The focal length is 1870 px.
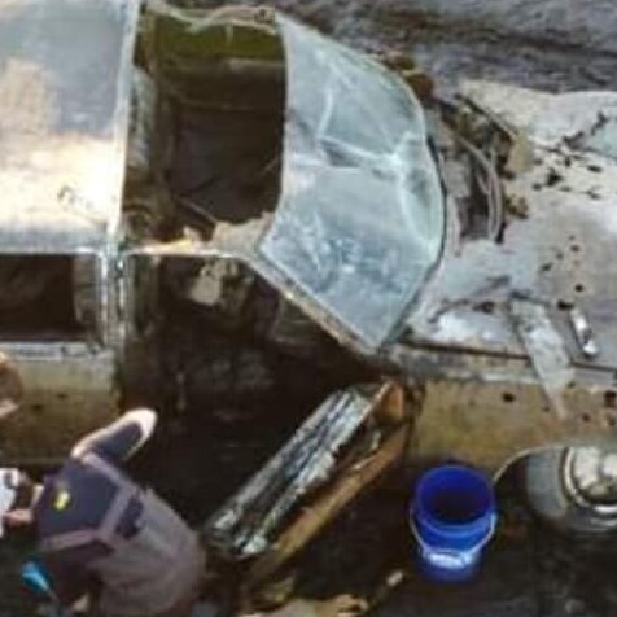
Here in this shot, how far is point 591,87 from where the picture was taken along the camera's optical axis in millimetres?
10582

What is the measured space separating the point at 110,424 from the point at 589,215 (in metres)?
2.25

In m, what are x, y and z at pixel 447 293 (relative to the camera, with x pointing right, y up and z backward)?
(0.57, 0.06, -7.68)

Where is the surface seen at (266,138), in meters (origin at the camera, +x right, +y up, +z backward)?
(-0.20, 0.80, -8.82)

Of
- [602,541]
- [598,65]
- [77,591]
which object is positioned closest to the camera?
[77,591]

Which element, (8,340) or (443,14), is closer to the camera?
(8,340)

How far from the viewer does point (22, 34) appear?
26.0 ft

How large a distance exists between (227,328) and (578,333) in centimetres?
148

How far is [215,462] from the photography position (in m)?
8.31

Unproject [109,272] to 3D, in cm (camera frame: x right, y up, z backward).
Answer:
(-78, 14, -730)

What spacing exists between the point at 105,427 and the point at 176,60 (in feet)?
6.62

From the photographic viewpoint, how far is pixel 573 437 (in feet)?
24.8

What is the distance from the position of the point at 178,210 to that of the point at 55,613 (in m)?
1.86

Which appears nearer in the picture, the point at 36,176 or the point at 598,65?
the point at 36,176

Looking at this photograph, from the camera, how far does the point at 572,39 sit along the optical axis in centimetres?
1085

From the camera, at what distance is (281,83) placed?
28.8 feet

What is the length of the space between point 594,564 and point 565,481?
1.47 feet

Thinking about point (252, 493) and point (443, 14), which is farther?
point (443, 14)

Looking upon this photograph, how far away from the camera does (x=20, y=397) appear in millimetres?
7238

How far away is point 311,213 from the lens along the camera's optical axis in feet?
24.9

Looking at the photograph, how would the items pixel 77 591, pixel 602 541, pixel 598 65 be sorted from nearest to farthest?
pixel 77 591 < pixel 602 541 < pixel 598 65

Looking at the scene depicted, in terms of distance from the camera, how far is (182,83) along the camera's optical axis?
28.9ft

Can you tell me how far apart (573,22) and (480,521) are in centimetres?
424
